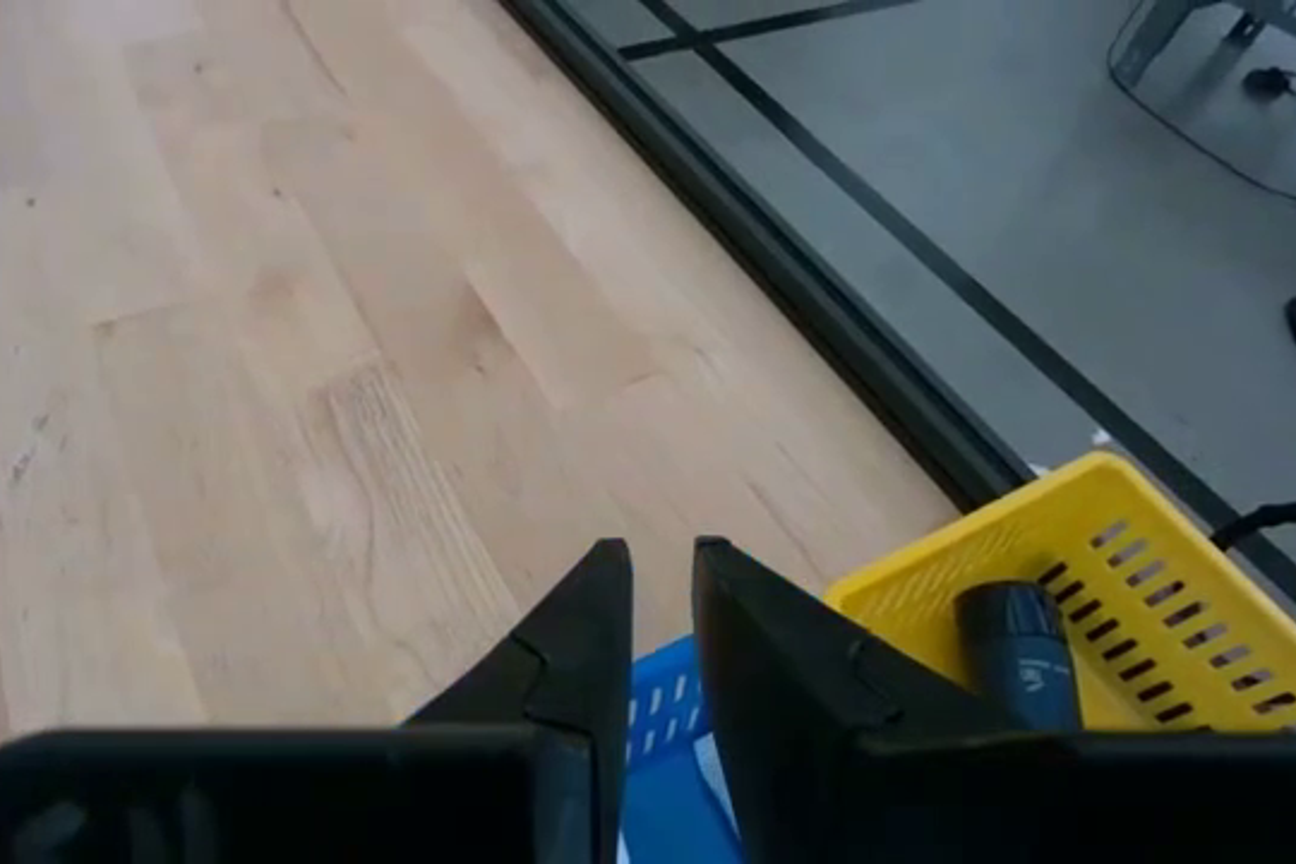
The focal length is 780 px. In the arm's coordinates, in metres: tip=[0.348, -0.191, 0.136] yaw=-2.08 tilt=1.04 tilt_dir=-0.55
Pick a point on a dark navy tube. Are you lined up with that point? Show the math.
Dark navy tube: pixel (1011, 654)
Where the gripper would land if it went straight down: (584, 807)
Offset right in the picture ≈ 0.118 m
Offset up in the picture ≈ 0.036 m
Picture right, in the arm's axes = (cos(yaw), sin(yaw)) = (cos(-2.08), sin(-2.08)) = (-0.487, -0.873)
Picture up, in the arm's axes = (-sin(yaw), cos(yaw)) = (0.873, -0.487)
Move = offset right · picture right + offset up · picture up = 0.118 · (-0.487, -0.873) + 0.036 · (0.873, -0.487) = (-0.026, -0.121) m
Goal = tip + move = (0.348, -0.191) + (-0.026, -0.121) = (0.322, -0.312) m
Length of the move = √((-0.026)² + (-0.121)²) = 0.124 m
Lined up (within 0.02 m)? 0.124 ≥ 0.02, so no
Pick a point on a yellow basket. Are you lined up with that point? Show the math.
Yellow basket: pixel (1119, 562)
Where the gripper would land if it went straight down: (584, 807)
Offset right in the picture ≈ 0.156 m
Offset up in the picture ≈ 0.062 m
Picture right, in the arm's axes = (cos(yaw), sin(yaw)) = (cos(-2.08), sin(-2.08)) = (-0.487, -0.873)
Picture up, in the arm's axes = (-sin(yaw), cos(yaw)) = (0.873, -0.487)
Move = offset right · picture right + offset up · picture up = 0.156 · (-0.487, -0.873) + 0.062 · (0.873, -0.487) = (-0.022, -0.166) m
Goal = tip + move = (0.348, -0.191) + (-0.022, -0.166) = (0.326, -0.357) m
Length of the move = √((-0.022)² + (-0.166)²) = 0.167 m
Lined up (within 0.02 m)? 0.167 ≥ 0.02, so no
